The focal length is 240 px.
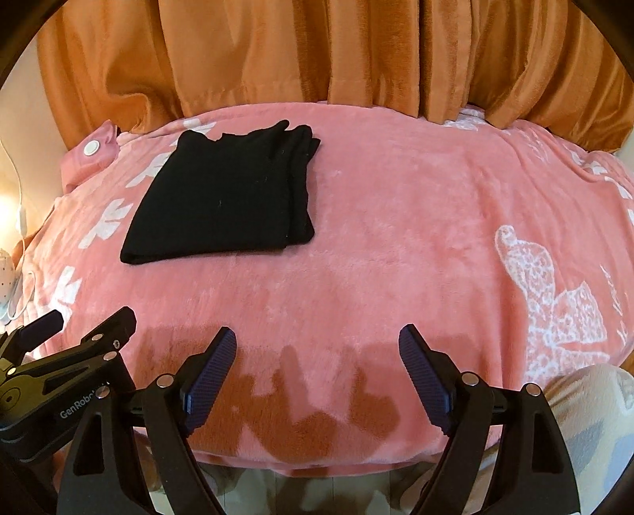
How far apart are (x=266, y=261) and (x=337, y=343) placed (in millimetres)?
98

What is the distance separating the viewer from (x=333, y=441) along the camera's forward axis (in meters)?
0.14

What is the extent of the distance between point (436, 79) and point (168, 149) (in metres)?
0.56

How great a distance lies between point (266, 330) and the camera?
7.27 inches

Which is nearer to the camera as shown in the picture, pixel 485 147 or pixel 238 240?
pixel 238 240

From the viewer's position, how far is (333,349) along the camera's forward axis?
6.80 inches

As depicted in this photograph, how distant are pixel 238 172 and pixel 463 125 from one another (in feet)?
1.52

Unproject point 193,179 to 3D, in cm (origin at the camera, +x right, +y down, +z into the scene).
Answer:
(-14.9, -10.6, 25.5)

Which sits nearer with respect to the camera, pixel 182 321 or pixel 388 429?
pixel 388 429

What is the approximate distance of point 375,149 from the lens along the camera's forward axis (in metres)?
0.33

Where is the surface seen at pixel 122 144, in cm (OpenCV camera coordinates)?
(-51.2, -32.4, 43.1)

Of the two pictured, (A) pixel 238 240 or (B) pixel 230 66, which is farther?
(B) pixel 230 66

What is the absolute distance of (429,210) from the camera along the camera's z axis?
0.24 metres

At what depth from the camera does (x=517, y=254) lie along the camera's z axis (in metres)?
0.18

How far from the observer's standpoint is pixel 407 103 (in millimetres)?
388

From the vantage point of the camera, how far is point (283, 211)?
0.735 feet

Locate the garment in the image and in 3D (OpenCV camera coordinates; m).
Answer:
[222,198], at (-0.098, -0.072, 0.236)

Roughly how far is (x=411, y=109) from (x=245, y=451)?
1.888 ft
